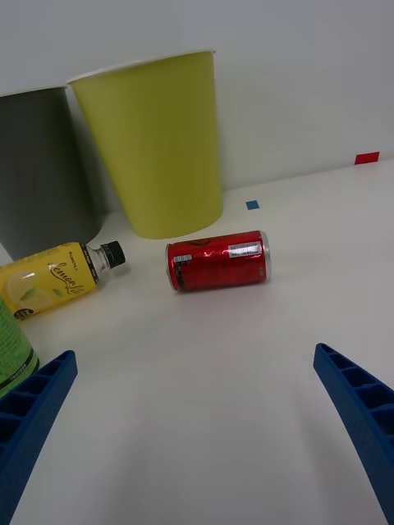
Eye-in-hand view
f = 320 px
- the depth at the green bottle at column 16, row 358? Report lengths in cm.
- Looks like 25.9 cm.
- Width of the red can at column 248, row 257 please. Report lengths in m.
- I'd estimate 0.052 m.
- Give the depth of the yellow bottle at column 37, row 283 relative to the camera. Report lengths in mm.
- The depth is 351 mm.
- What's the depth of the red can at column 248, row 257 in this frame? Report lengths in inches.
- Its depth is about 12.6 in.
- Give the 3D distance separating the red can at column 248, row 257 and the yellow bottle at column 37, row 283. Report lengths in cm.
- Roughly 22.9 cm in a straight line.
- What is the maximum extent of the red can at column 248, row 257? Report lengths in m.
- Estimated 0.104 m.
